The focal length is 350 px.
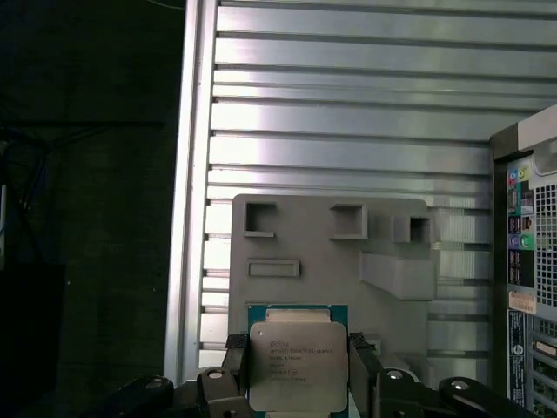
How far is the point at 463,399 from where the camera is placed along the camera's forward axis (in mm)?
100

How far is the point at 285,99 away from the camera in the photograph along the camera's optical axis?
40.3cm

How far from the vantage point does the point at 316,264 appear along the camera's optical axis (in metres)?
0.381

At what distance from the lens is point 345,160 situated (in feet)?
1.304

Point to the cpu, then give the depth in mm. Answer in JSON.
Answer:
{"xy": [298, 361], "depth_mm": 149}

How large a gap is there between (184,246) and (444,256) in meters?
0.294

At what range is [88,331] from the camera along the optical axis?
47.23 inches

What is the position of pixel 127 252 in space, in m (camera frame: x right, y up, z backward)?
(-0.532, -0.140, -1.226)

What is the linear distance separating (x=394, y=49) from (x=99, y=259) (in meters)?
1.180

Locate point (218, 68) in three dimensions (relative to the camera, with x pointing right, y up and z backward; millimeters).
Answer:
(-69, 171, -408)

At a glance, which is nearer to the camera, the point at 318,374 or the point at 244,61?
the point at 318,374

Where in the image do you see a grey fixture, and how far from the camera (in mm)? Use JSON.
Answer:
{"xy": [331, 262], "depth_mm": 381}

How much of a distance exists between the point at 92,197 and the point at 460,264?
1.230m

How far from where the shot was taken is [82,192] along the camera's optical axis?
4.086ft

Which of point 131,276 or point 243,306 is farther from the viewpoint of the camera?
point 131,276

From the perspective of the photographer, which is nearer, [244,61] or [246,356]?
[246,356]

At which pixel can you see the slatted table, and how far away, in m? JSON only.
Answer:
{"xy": [348, 112], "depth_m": 0.401}

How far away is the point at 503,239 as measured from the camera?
37.3 cm

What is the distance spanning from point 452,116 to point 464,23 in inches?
4.52

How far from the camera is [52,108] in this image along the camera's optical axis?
1267mm
